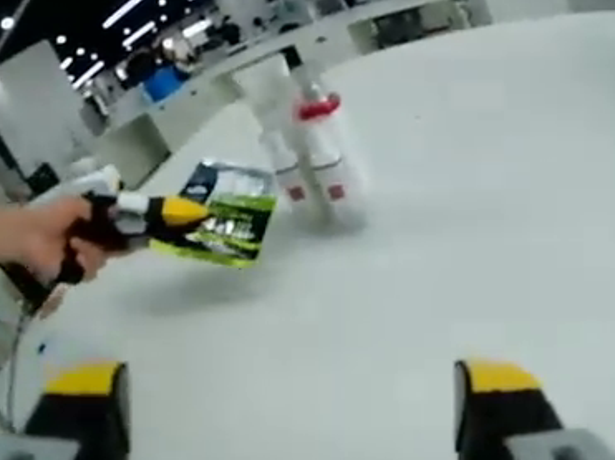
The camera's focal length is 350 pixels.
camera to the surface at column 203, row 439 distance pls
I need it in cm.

22.7

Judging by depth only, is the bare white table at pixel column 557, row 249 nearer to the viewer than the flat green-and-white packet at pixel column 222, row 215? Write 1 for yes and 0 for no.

1

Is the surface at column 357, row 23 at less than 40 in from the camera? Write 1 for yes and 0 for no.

0

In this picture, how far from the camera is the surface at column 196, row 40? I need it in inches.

194.2

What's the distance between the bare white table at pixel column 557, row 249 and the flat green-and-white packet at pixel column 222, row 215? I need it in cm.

31.8

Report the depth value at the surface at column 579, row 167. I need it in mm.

273

